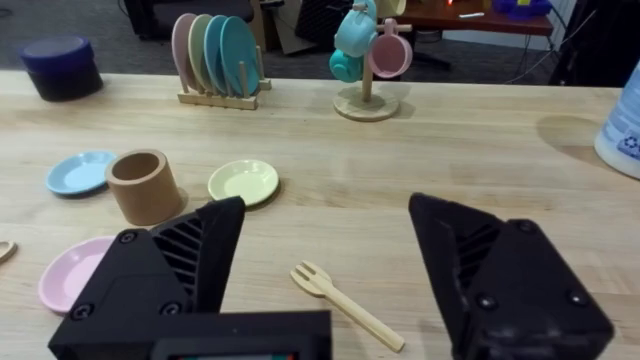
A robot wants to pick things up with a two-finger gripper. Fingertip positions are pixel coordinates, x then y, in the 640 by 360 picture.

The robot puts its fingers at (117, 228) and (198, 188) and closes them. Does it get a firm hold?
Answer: No

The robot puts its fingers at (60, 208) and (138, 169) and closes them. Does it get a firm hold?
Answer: No

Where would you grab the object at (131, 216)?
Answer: [[103, 202], [183, 174]]

